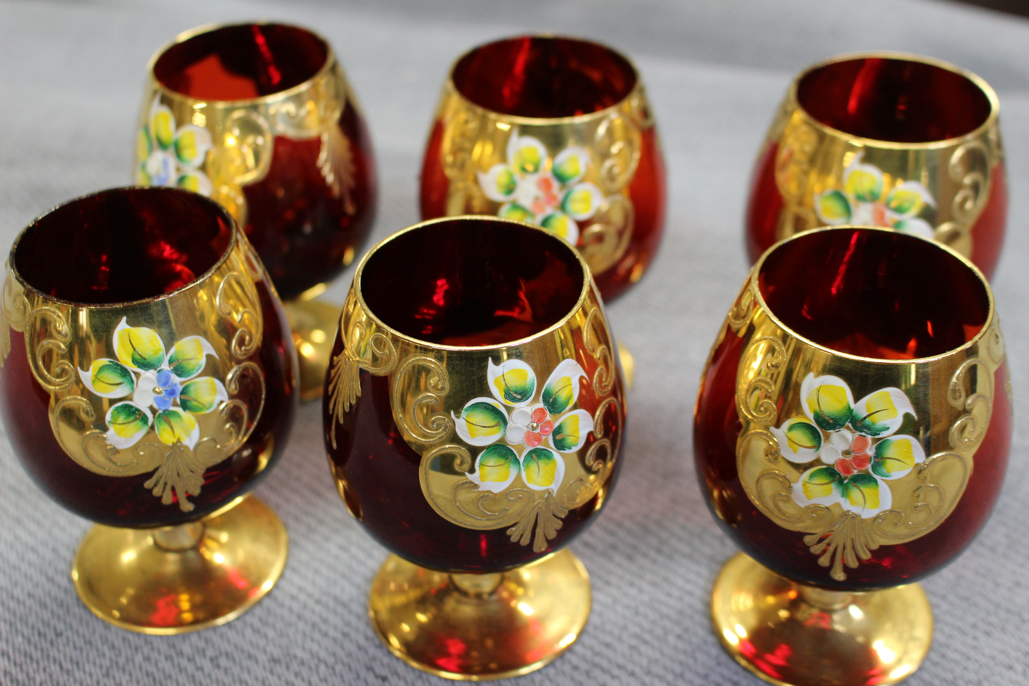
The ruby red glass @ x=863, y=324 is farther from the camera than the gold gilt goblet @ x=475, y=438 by 0.060 m.
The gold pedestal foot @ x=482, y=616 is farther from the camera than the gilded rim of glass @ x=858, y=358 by 0.061 m.
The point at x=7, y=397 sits 0.335 m from the camera.
